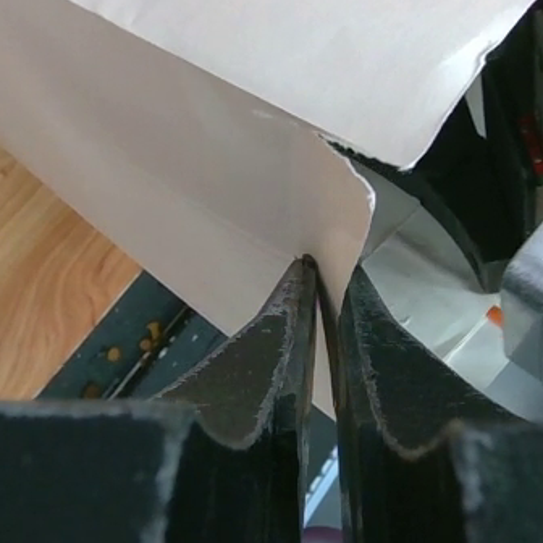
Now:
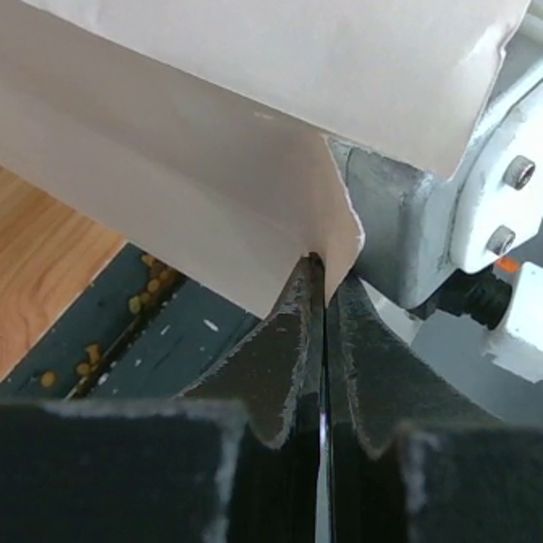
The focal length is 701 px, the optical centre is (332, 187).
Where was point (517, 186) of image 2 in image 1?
moved
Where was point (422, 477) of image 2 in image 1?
on the gripper
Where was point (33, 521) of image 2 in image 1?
on the gripper
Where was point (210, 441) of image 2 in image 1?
on the gripper
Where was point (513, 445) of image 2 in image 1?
on the gripper
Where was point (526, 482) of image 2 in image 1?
on the gripper
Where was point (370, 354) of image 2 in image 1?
on the gripper
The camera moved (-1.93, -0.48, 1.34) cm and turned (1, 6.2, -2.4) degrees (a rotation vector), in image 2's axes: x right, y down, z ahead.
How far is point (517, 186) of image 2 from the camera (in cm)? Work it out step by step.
Match in image 1: it moved, so can't triangulate
Estimated depth ≈ 13.7 cm
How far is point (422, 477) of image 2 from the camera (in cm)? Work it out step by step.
Match in image 1: it moves with the camera, so can't triangulate
Estimated depth ≈ 3.4 cm
